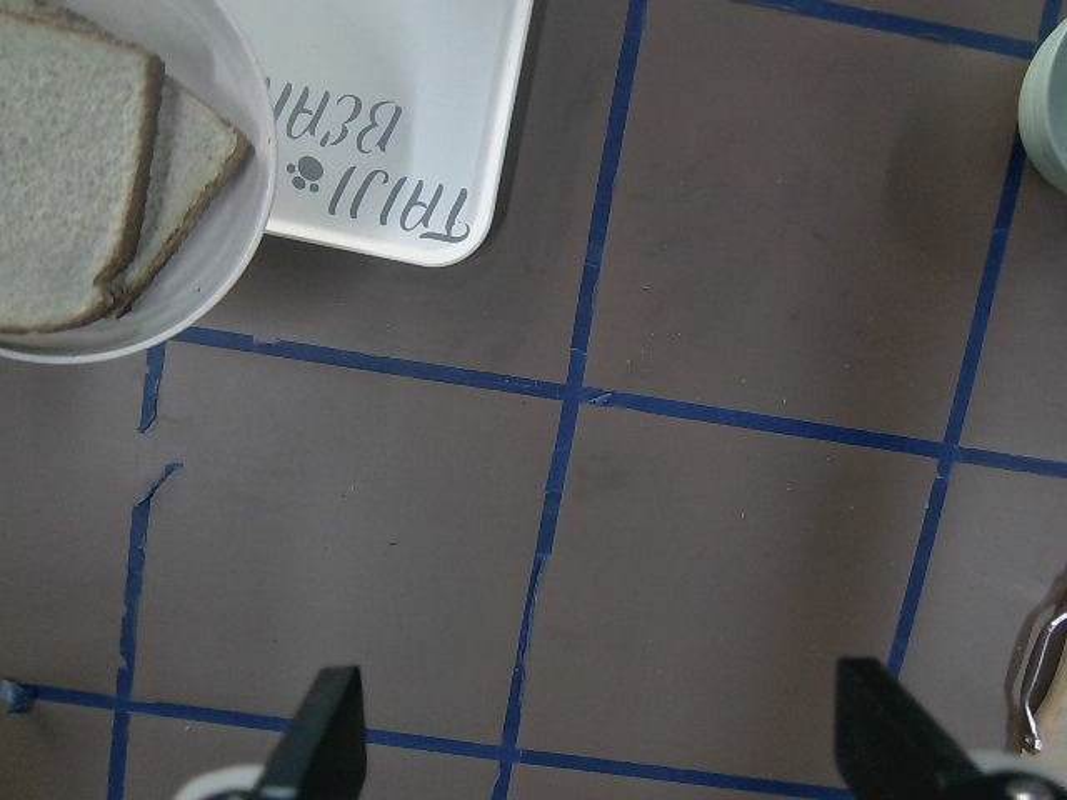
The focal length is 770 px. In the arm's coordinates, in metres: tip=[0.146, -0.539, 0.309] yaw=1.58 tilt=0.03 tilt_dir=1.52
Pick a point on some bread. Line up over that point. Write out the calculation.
Bread: at (79, 92)
Where the gripper would land: (542, 447)
Gap right in the picture: about -0.192 m
Gap up in the picture: about 0.173 m
Picture right, in the arm's axes = (cos(yaw), sin(yaw)) = (cos(1.58), sin(1.58)) = (-0.009, 1.000)
Picture up, in the arm's axes = (-sin(yaw), cos(yaw)) = (-1.000, -0.009)
Move = gap right * picture right + gap up * picture up = -0.192 * (-0.009, 1.000) + 0.173 * (-1.000, -0.009) = (-0.171, -0.194) m
Target = tip + move = (0.146, -0.539) + (-0.171, -0.194) = (-0.025, -0.733) m
Distance to move = sqrt((-0.171)^2 + (-0.194)^2) = 0.259 m
Lined up already (within 0.02 m)? 0.259 >= 0.02, so no
